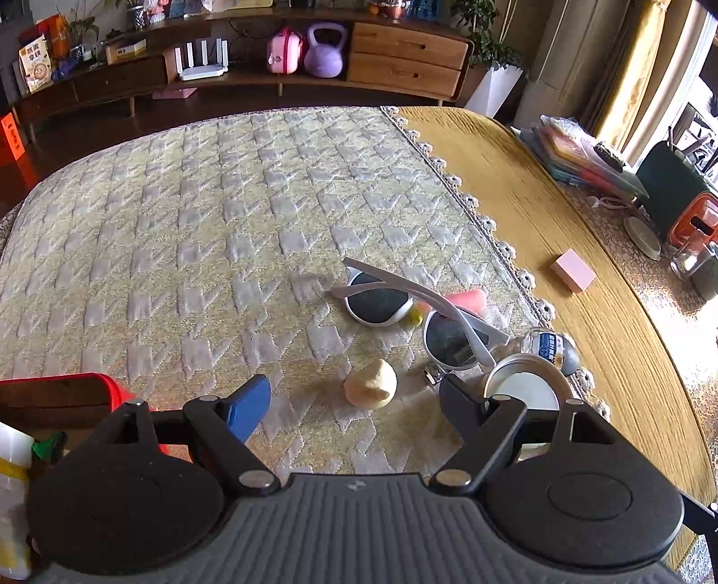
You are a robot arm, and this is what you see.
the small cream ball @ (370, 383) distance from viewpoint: 0.18 m
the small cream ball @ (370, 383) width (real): 0.03 m
